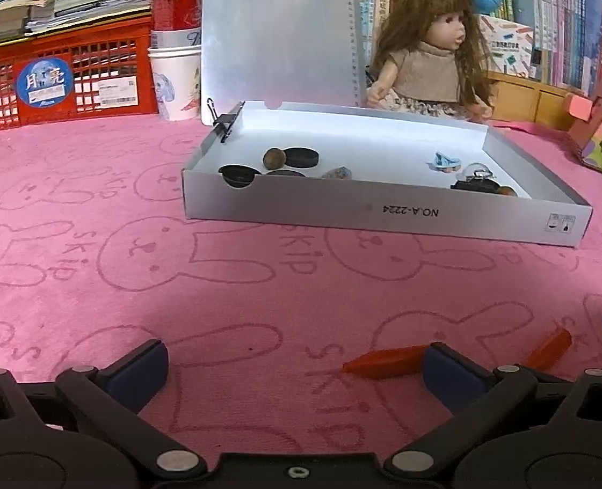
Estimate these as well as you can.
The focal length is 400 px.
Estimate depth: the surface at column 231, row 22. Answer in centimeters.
47.0 centimeters
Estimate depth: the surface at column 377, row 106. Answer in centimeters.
51.0 centimeters
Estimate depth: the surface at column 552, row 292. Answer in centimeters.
21.4 centimeters
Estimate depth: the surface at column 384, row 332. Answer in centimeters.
18.3 centimeters
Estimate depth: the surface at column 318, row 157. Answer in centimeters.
35.5 centimeters
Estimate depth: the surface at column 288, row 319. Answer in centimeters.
18.8 centimeters
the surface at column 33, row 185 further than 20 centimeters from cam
Yes
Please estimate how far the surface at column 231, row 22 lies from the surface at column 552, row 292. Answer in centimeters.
48.4 centimeters
